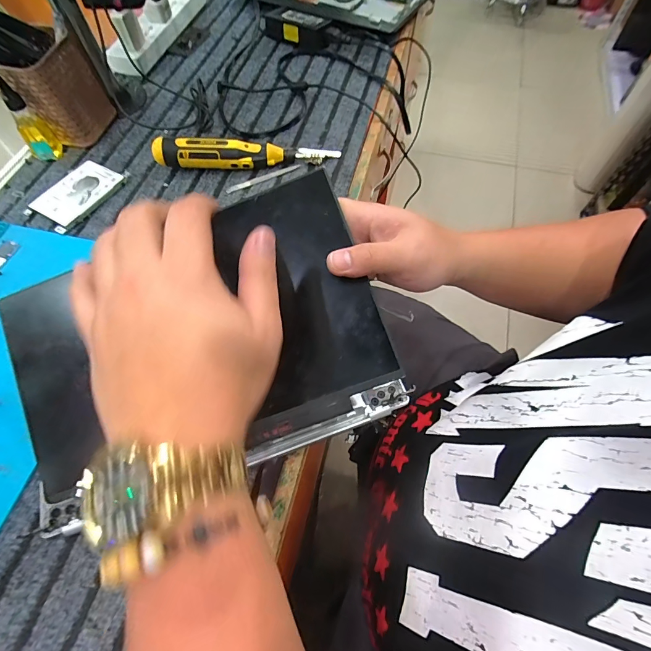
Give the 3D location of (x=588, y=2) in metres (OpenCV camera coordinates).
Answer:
(1.275, -1.562, 1.756)

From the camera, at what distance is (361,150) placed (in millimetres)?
501

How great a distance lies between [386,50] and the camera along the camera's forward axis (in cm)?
56.7

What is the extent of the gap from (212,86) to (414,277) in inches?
19.53

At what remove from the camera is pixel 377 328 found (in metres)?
0.292

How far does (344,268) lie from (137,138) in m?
0.432

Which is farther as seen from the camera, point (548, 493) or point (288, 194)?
point (288, 194)

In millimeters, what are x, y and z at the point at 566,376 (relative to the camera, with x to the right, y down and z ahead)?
(175, 37, 264)

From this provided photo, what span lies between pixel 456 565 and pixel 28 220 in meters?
0.583

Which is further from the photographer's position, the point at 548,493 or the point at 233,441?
the point at 548,493

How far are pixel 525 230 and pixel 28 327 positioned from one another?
1.501ft

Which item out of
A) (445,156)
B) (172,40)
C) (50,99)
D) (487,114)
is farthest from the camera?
(487,114)

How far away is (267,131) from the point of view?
20.58 inches

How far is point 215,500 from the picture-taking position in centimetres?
15.7

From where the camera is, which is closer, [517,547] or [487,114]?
[517,547]

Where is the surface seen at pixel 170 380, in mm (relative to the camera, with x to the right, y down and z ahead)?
(-70, 25, 164)

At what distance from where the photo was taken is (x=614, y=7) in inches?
67.17

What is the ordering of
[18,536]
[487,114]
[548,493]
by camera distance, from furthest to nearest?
[487,114]
[18,536]
[548,493]

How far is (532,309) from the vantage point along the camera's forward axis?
36.8 centimetres

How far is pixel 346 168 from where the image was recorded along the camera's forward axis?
1.576 feet

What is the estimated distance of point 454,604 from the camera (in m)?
0.258

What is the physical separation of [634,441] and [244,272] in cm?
23.6

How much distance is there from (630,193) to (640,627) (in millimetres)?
1560
